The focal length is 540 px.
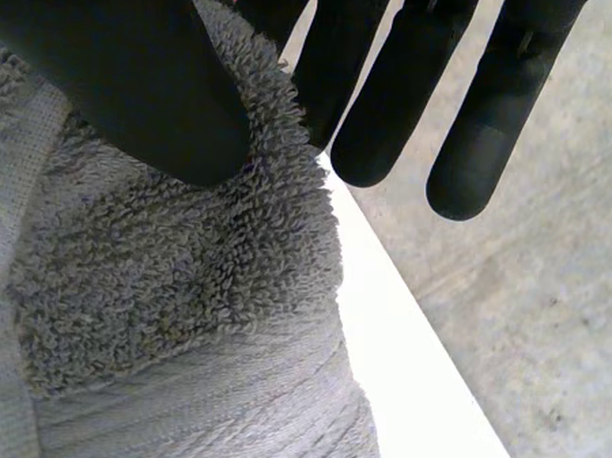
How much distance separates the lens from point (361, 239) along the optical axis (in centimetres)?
74.9

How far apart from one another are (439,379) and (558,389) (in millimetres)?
141

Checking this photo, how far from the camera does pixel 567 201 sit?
666 mm

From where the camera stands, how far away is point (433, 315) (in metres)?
0.752

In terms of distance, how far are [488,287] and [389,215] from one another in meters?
0.176

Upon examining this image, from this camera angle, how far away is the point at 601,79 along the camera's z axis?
2.152 ft

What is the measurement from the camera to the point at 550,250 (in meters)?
0.674

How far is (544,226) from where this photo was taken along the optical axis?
679mm

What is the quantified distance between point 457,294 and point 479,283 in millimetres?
33

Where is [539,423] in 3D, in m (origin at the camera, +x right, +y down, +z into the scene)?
(0.282, 0.235, 0.664)

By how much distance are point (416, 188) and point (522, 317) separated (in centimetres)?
22.5

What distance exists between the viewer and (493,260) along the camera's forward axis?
0.712 metres

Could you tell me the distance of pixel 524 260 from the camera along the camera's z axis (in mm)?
690

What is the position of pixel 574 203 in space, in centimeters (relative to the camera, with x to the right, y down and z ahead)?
(33.0, -3.2, 66.2)
